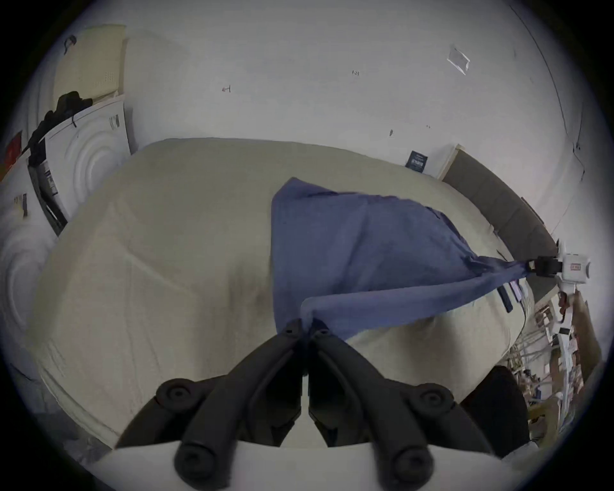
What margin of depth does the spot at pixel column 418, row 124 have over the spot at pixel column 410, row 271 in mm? 555 mm
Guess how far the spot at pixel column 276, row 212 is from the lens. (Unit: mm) 399 mm
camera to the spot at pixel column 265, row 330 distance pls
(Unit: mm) 235 mm
